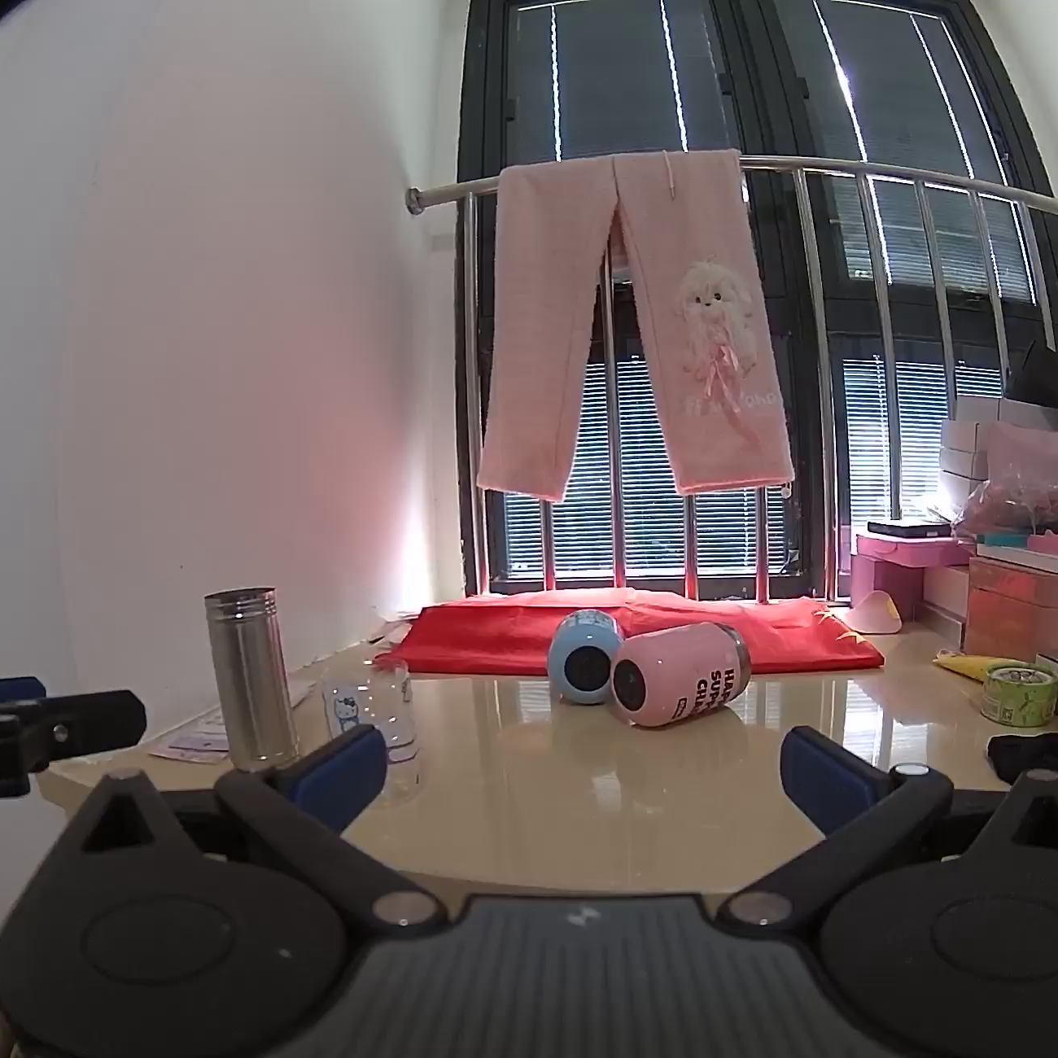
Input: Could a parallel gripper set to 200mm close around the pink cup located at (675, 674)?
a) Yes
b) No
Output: a)
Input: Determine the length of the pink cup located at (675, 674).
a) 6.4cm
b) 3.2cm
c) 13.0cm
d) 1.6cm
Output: c)
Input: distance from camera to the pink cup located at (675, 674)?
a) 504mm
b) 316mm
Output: a)
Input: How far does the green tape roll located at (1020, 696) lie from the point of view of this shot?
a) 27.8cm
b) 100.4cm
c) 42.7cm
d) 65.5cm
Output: c)
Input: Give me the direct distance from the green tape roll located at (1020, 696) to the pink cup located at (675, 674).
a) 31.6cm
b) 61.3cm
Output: a)
